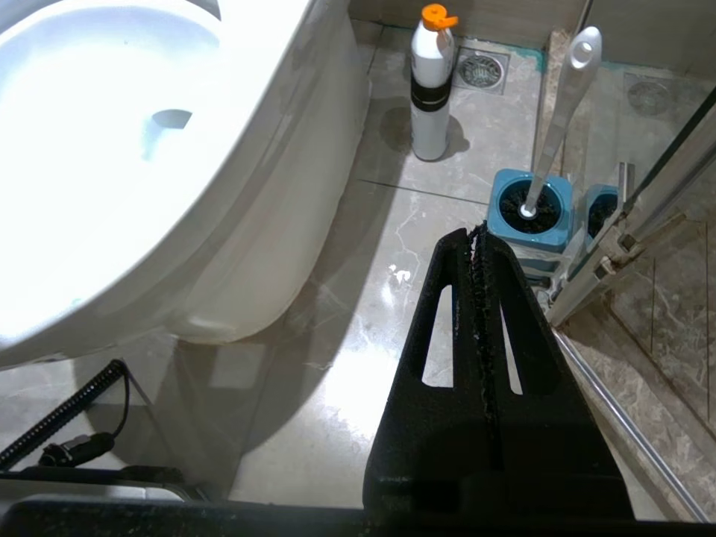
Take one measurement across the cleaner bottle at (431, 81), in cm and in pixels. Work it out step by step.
Actual span ≈ 6.0 cm
Opposite edges: (410, 80), (452, 83)
Apparent span = √((452 − 410)² + (83 − 80)²) = 42 px
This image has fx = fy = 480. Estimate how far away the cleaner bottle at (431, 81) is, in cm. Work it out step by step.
Depth = focal length × actual span ÷ apparent span = 480 × 6.0 ÷ 42 = 68.6 cm
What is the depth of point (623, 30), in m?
0.813
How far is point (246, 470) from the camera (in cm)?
64.6
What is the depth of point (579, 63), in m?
0.366
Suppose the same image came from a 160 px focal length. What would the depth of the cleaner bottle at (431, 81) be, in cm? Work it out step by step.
Depth = focal length × actual span ÷ apparent span = 160 × 6.0 ÷ 42 = 22.9 cm
